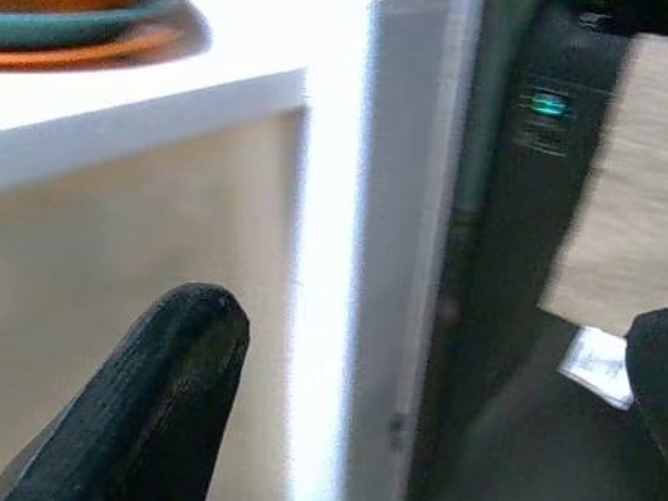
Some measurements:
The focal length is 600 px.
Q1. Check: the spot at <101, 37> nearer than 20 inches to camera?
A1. Yes

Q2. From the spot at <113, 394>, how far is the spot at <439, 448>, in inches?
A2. 30.4 inches

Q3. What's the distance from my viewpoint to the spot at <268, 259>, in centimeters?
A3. 55.0 centimeters

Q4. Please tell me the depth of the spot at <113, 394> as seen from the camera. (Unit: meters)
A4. 0.070 meters

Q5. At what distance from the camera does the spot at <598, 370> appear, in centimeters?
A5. 55.1 centimeters

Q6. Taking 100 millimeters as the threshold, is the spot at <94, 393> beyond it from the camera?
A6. No

